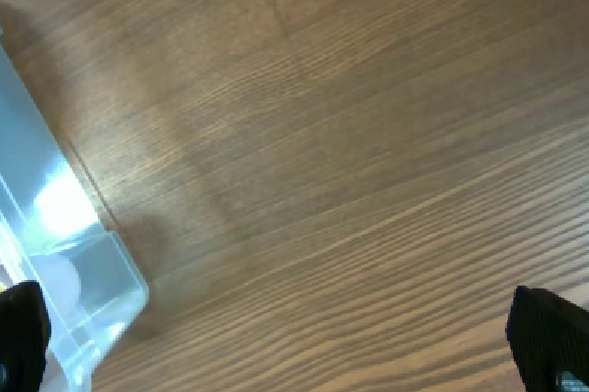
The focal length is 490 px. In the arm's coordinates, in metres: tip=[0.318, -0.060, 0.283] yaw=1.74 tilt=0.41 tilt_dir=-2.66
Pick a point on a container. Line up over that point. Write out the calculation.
Container: at (35, 236)
Where the gripper would land: (342, 159)
Offset right in the image ~ -0.209 m
Offset up in the image ~ -0.049 m
Image right, in the arm's axes = (cos(yaw), sin(yaw)) = (cos(1.74), sin(1.74)) = (-0.168, 0.986)
Image up, in the arm's axes = (-sin(yaw), cos(yaw)) = (-0.986, -0.168)
Move = offset right * image right + offset up * image up = -0.209 * (-0.168, 0.986) + (-0.049) * (-0.986, -0.168) = (0.083, -0.198) m
Target = tip + move = (0.318, -0.060) + (0.083, -0.198) = (0.401, -0.258) m
Distance to move = sqrt(0.083**2 + (-0.198)**2) = 0.215 m
Lined up before moving (within 0.02 m)? 0.215 >= 0.02, so no
